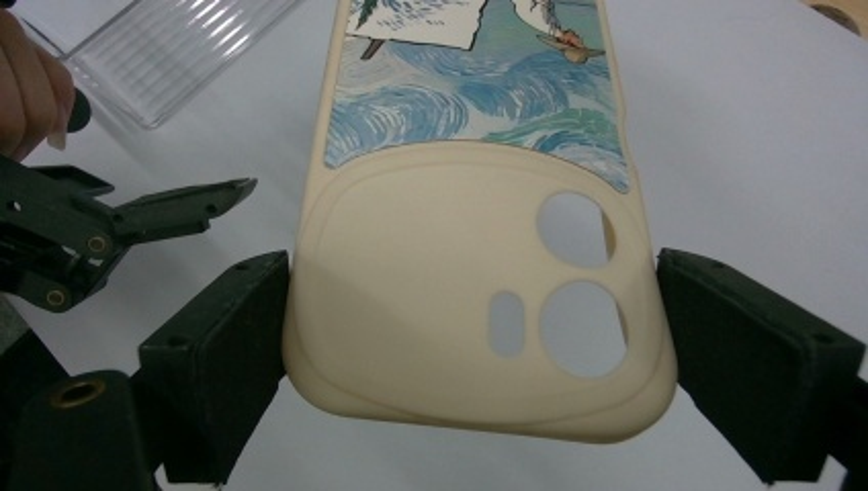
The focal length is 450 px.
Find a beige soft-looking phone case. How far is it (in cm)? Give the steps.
Pixel: (471, 127)
Endpoints: (308, 192), (645, 228)
Span in pixels = sqrt((645 - 308)^2 + (228 - 192)^2) = 339 px
Real span ≈ 6.6 cm
Depth = focal length * real span / span in pixels = 450 * 6.6 / 339 = 8.8 cm
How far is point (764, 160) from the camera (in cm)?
27.9
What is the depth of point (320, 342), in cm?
8.1
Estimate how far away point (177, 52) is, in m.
0.31
